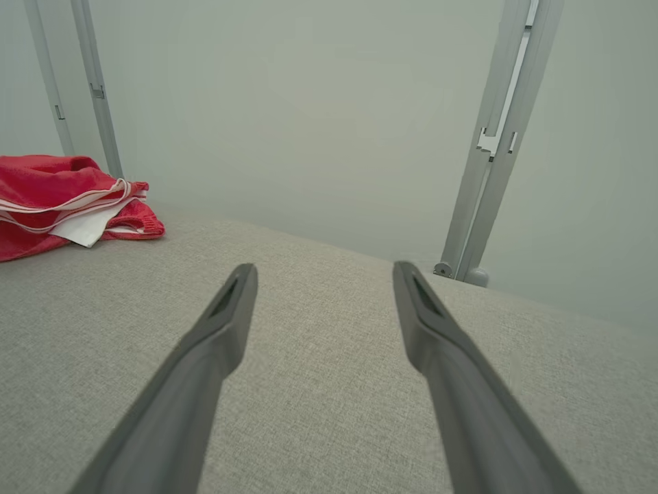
Q1. How much is the distance from point (x=187, y=383) to point (x=475, y=392) (cm)? Leave out the unit.
A1. 5.7

Q2. Looking at this photo, what's the depth of point (x=550, y=50) (cm)? Leave out the unit.
A2. 51.2

Q3. Estimate how far from the lens point (x=52, y=412) is. In cm, please. Leave out the unit.
A3. 21.4

Q4. Quick one: point (x=30, y=92) or point (x=187, y=383), which is farther out from the camera?
A4. point (x=30, y=92)

